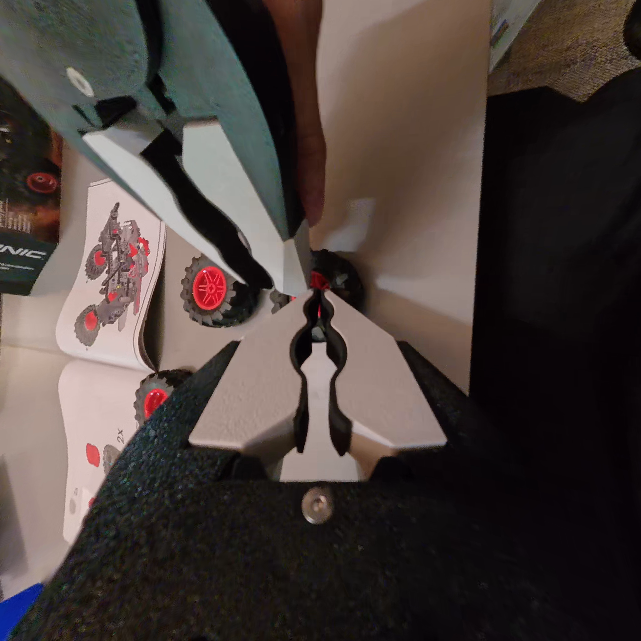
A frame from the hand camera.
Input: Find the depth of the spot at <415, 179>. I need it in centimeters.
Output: around 15.9 cm
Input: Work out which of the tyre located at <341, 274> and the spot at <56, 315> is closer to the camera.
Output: the tyre located at <341, 274>
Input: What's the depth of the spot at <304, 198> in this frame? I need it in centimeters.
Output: around 10.7 cm
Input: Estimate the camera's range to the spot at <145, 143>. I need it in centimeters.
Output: around 9.0 cm
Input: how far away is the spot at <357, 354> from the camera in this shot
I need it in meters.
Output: around 0.092 m
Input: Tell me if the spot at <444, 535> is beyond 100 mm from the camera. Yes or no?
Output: no
